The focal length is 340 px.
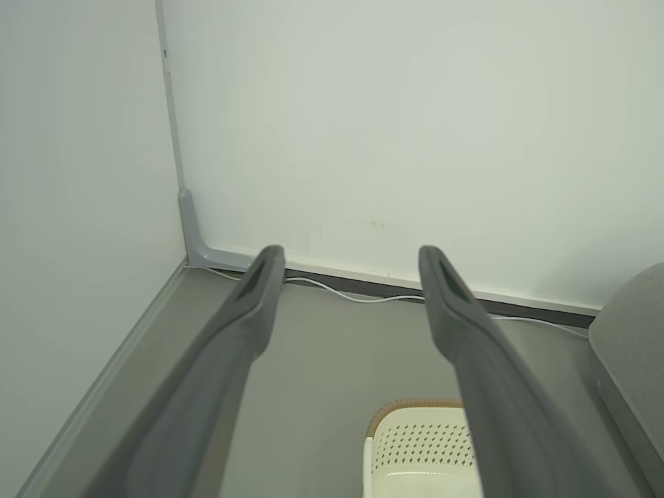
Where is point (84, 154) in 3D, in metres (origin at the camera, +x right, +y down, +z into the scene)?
(-0.294, -0.112, 0.393)

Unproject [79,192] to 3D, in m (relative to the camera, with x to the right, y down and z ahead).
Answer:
(-0.301, -0.067, 0.395)

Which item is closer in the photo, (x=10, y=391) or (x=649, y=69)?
(x=10, y=391)

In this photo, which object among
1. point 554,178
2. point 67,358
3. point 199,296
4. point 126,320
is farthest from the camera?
point 199,296

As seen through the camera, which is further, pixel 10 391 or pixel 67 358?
pixel 67 358

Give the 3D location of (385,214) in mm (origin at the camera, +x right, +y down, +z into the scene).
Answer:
(107, -69, 670)

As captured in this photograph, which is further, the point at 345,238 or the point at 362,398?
the point at 345,238

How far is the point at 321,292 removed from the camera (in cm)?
76.4

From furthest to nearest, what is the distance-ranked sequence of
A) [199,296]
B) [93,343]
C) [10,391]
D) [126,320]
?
1. [199,296]
2. [126,320]
3. [93,343]
4. [10,391]

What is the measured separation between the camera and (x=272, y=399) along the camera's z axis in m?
0.557

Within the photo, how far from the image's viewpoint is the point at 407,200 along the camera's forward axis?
0.648m

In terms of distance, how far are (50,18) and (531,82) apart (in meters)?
0.625

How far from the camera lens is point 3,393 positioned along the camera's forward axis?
0.332m

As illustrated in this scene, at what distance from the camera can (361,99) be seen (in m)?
0.548

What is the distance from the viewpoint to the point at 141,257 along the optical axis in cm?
54.8

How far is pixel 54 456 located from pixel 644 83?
99.9 cm

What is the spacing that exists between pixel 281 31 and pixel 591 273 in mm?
775

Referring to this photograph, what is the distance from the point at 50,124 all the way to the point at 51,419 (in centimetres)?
34.6

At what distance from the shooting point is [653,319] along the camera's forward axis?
1.615ft

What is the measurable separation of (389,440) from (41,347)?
0.438 meters

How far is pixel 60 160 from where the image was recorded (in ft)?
1.177

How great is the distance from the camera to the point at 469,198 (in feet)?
2.085

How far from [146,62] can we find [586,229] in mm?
829
